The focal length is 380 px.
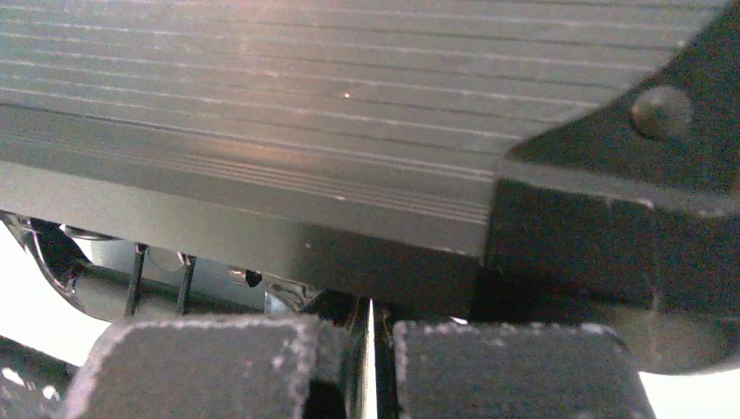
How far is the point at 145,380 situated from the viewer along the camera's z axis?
0.103 ft

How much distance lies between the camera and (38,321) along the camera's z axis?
7.34 inches

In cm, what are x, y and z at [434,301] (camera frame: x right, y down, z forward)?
(1.2, 1.7, 7.2)

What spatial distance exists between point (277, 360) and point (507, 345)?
2.0cm

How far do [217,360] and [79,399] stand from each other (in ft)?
0.037

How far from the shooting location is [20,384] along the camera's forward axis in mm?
189

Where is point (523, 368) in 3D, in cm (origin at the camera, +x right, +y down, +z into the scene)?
(1.3, 1.3, 3.2)

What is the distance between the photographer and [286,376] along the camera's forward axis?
0.032 m

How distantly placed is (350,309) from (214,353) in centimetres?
5.3

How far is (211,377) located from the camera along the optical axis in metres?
0.032

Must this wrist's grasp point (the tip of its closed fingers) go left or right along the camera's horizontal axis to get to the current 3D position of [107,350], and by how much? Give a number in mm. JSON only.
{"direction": "left", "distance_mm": 24}

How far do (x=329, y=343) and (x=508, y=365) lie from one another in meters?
0.016

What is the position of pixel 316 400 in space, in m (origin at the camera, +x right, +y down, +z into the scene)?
(-0.005, 0.017, 0.033)

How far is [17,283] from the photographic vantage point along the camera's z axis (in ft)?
0.624

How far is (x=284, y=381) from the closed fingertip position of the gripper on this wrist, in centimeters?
11.8

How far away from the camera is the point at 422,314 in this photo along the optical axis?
0.078 meters

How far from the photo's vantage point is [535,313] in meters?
0.063

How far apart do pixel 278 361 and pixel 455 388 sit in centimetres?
1.5

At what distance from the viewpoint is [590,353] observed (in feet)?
0.107

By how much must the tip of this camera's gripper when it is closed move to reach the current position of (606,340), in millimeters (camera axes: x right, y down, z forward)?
(22, -5, -116)
